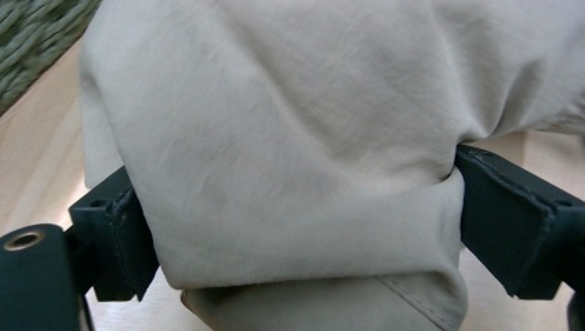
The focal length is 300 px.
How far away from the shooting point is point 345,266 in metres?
0.07

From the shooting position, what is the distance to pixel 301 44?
0.220 ft

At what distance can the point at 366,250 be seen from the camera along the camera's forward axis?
6.7cm

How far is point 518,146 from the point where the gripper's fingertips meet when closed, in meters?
0.08

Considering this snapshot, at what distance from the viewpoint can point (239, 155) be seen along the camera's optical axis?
0.221ft

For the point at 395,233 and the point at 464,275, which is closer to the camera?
the point at 395,233

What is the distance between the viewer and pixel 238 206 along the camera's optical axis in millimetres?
67

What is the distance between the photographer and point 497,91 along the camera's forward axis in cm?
8.0

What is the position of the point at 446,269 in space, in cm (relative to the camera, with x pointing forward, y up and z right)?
(6.9, -2.4, 3.6)

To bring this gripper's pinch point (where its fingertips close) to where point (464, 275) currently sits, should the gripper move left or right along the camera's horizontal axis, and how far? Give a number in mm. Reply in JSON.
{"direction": "right", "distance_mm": 47}

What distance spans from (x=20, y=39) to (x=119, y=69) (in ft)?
0.34

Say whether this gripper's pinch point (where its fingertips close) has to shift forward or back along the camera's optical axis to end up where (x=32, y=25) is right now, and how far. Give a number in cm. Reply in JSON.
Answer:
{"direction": "forward", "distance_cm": 2.0}

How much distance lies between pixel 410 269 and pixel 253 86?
0.180ft

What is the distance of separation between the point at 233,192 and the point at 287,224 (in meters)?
0.01

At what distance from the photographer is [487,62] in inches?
3.04

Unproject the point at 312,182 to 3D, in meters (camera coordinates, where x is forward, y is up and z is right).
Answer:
(0.069, -0.004, 0.005)

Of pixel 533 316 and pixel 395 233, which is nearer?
pixel 395 233

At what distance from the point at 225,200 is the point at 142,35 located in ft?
0.14

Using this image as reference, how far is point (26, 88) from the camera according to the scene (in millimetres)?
138

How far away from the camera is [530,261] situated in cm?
6.5

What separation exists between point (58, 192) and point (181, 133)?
0.09 m

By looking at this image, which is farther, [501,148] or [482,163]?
[501,148]

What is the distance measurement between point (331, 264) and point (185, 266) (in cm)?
3.4

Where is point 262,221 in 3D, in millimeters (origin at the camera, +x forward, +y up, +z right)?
(67, -12, -7)

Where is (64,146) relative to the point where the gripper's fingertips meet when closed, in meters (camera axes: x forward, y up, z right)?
(0.014, 0.010, -0.107)
